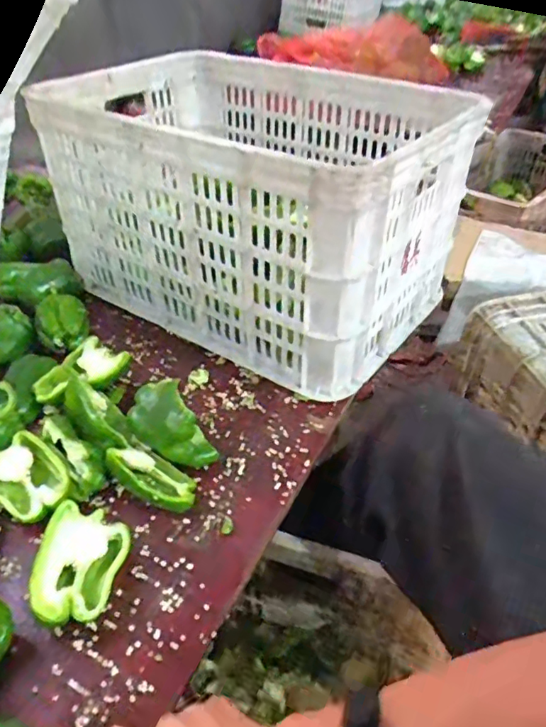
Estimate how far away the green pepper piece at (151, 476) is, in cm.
54.2
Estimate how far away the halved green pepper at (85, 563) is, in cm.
47.5
